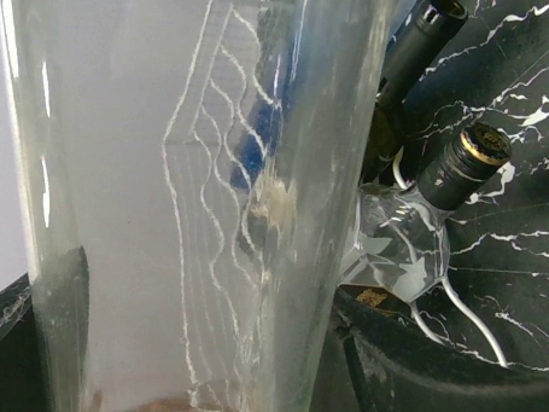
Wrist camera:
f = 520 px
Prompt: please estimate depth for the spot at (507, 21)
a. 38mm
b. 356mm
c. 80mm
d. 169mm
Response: b

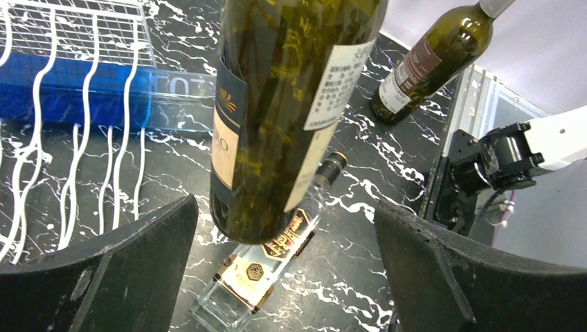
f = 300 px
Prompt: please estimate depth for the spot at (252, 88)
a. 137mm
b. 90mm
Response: a

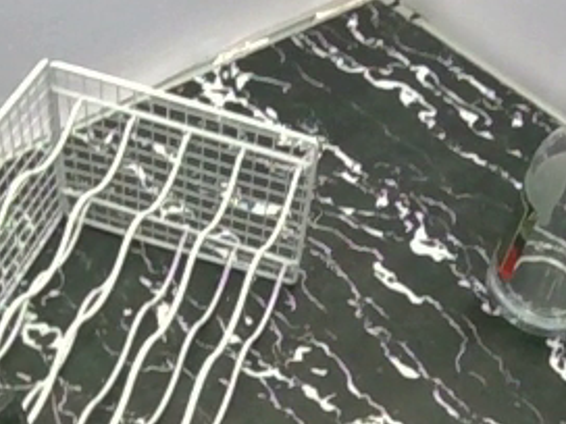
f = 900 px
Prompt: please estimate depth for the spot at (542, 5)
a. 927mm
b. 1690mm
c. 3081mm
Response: a

